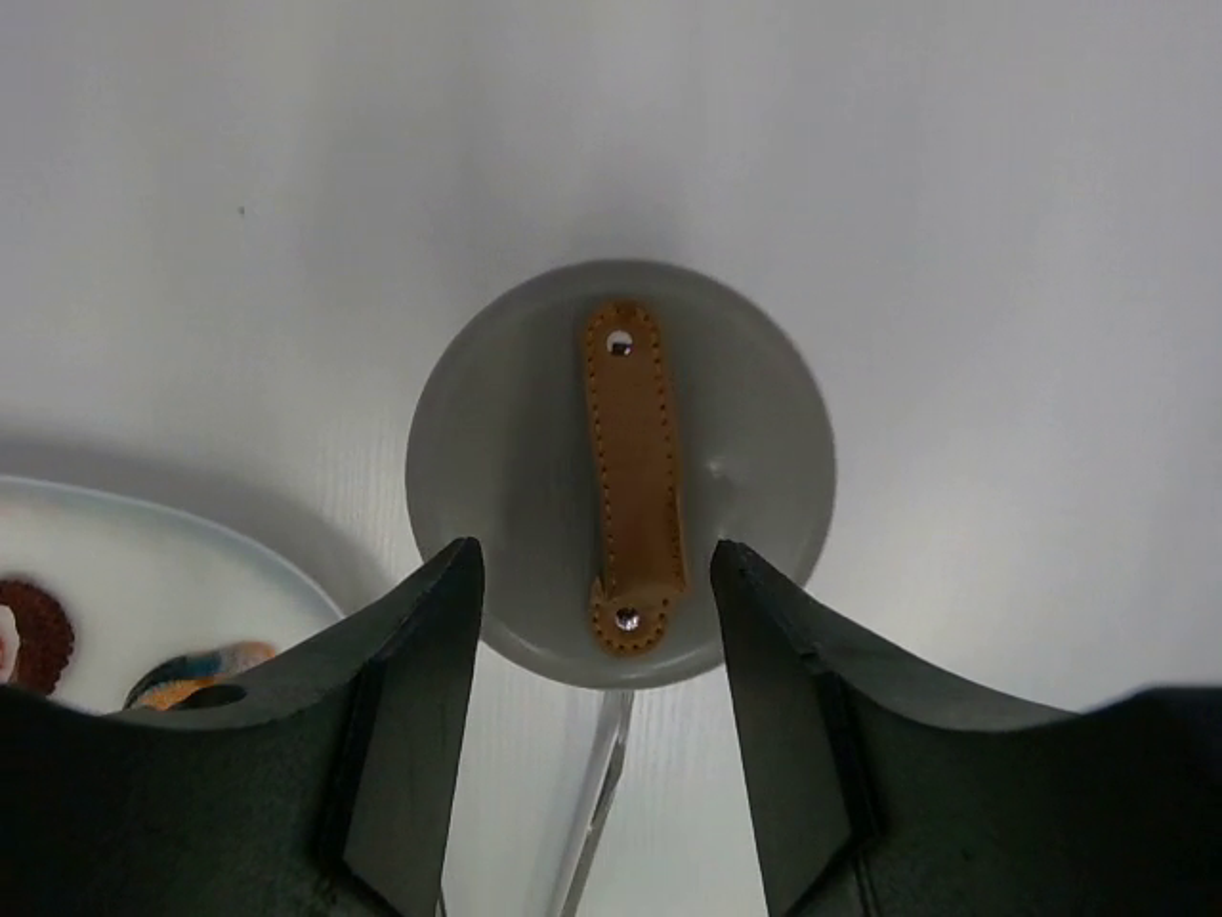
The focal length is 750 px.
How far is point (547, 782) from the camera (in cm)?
36.3
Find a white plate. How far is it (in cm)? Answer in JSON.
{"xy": [155, 583], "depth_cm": 32.9}
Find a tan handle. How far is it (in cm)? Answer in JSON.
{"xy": [638, 591], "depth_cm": 16.7}
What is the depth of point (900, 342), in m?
0.340
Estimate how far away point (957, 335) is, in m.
0.341
